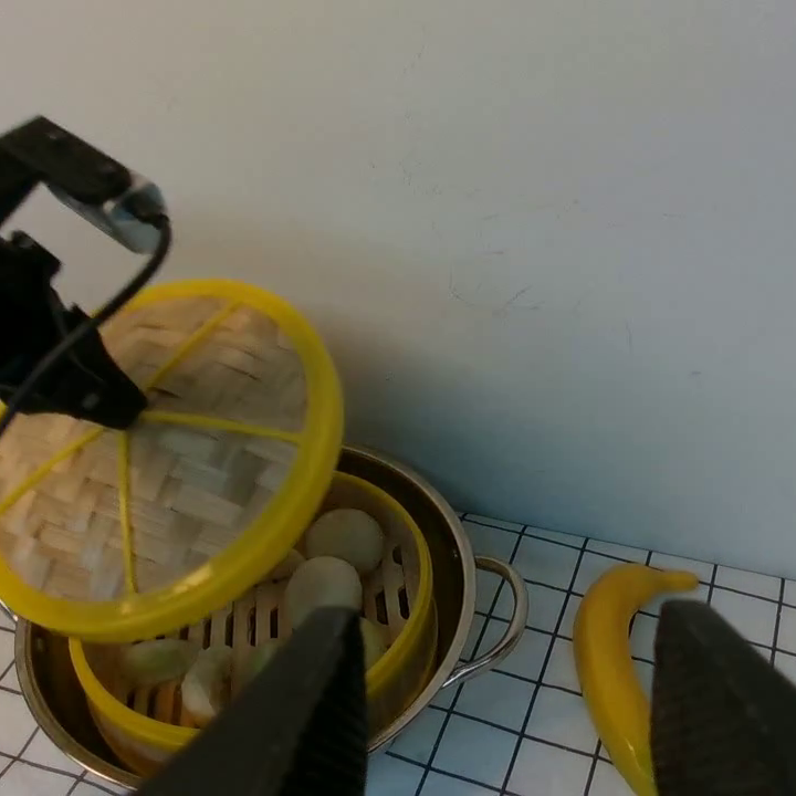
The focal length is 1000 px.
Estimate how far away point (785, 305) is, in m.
0.589
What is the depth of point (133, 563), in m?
0.516
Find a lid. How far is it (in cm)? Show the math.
Location: (129, 523)
Edges: (27, 618), (306, 322)
Size in pixels = √((306 - 27)² + (618 - 322)²) = 407 px
Actual size ≈ 22.2 cm
Distance = focal length · actual size / size in pixels = 1000 · 22.2 / 407 = 54.5 cm
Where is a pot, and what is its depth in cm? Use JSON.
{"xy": [51, 687], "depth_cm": 60.0}
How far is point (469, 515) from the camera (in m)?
0.782
